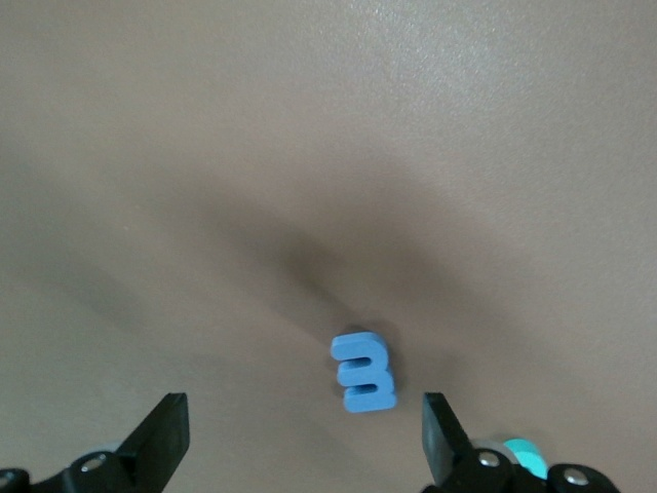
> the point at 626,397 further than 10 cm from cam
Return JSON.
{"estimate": true}
